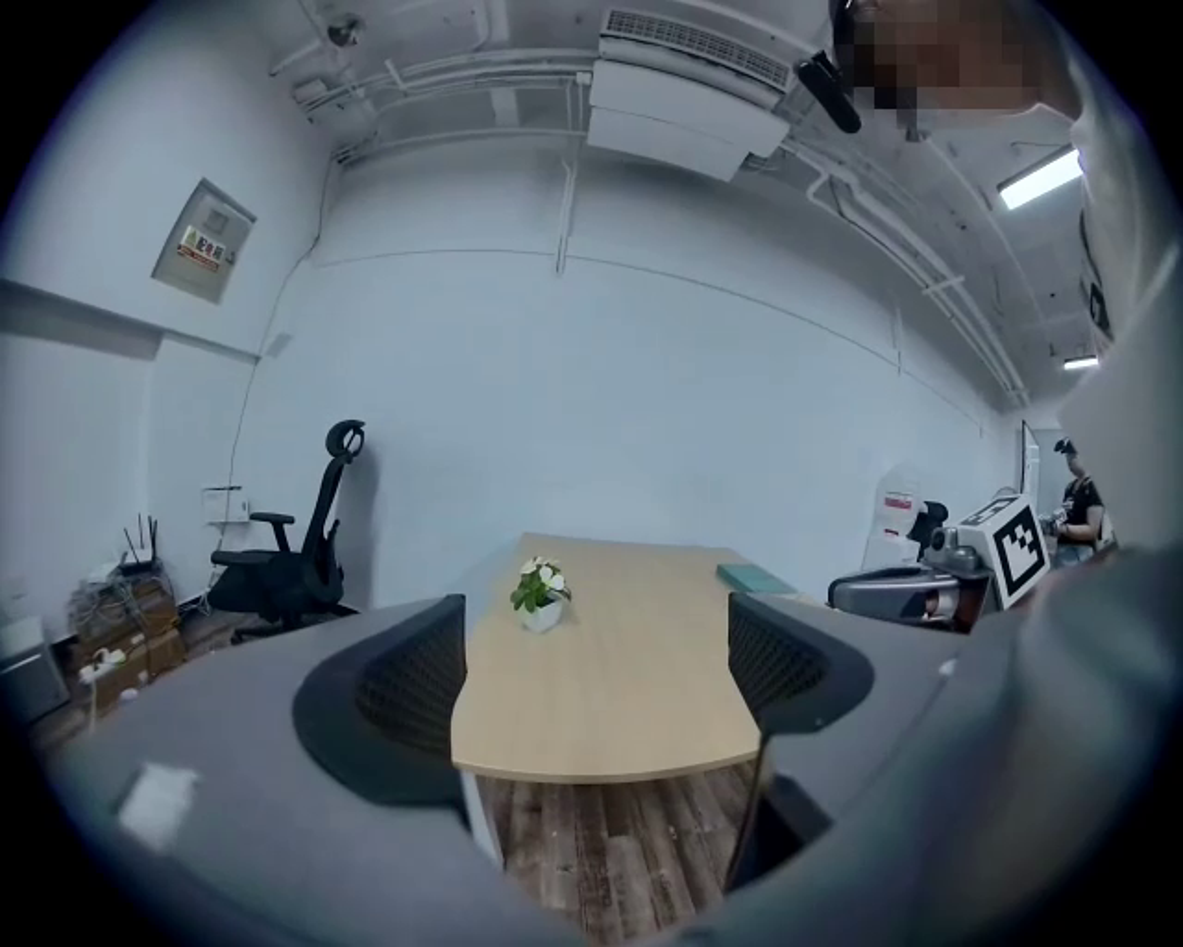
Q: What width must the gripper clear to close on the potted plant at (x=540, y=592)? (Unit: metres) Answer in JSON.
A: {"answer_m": 0.109}
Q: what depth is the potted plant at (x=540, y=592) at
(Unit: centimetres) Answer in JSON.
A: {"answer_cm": 48.8}
